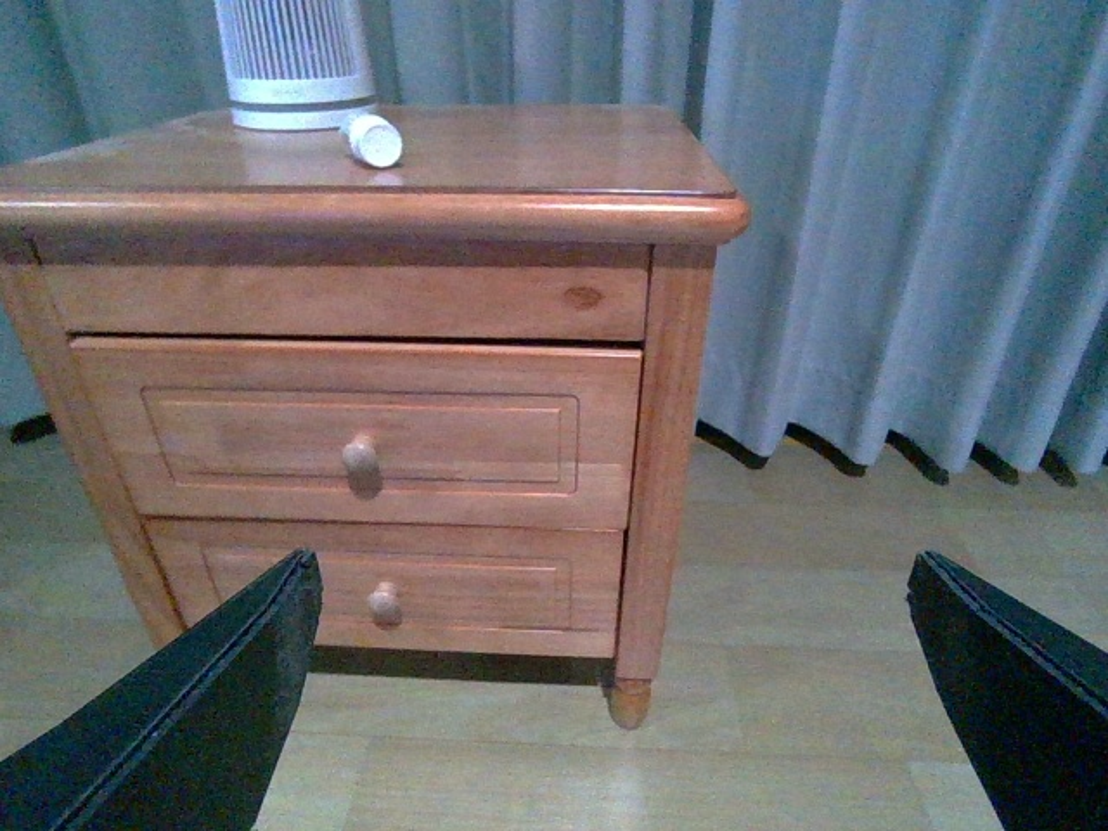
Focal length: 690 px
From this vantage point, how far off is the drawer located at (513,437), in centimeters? 47.6 cm
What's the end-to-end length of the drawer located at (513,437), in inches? 14.9 in
